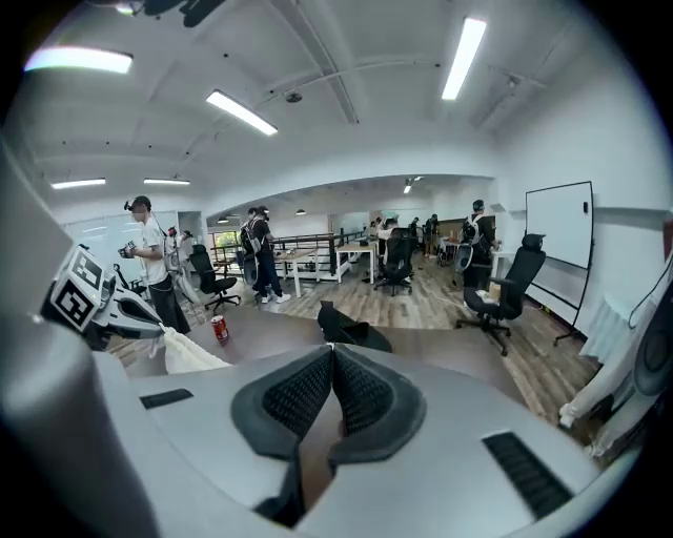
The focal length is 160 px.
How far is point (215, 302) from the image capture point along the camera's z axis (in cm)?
231.1

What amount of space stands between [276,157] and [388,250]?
130.15 inches

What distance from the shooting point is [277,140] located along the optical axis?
302.5 cm

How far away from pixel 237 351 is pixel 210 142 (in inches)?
178.78

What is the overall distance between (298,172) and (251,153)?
5.068ft

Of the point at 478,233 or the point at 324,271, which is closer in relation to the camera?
the point at 478,233

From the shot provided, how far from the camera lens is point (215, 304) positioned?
2.459 metres

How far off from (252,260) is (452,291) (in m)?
3.306

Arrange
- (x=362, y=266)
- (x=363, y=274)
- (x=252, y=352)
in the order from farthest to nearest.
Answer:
(x=362, y=266), (x=363, y=274), (x=252, y=352)

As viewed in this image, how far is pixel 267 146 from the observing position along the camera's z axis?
3.123m

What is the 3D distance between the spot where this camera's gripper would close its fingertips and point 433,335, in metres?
0.554

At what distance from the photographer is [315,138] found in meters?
2.826

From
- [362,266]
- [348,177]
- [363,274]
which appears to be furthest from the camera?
[362,266]

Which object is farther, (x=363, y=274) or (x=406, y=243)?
(x=363, y=274)

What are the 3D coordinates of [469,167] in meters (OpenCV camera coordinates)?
(2.471, -1.794, 2.087)

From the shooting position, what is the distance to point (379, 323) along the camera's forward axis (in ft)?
6.009

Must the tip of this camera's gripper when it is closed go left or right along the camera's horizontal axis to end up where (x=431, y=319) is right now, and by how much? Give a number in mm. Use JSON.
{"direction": "right", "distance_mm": 1218}

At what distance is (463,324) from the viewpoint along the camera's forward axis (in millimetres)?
1499

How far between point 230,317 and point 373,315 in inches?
68.15

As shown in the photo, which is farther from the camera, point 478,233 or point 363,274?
point 363,274

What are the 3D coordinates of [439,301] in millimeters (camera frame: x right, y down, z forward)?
(1624, 562, 2168)

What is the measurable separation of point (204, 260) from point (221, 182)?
10.162 ft

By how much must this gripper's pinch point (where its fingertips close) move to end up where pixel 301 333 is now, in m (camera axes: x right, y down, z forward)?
(-0.122, 0.210, 0.463)

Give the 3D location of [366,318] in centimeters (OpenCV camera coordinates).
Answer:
(40.7, 69.4, 194.9)

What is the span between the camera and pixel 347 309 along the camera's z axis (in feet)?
7.311

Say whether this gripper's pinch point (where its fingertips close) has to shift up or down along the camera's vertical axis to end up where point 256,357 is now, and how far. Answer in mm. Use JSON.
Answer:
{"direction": "down", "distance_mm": 251}

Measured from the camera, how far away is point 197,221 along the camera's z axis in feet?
13.305
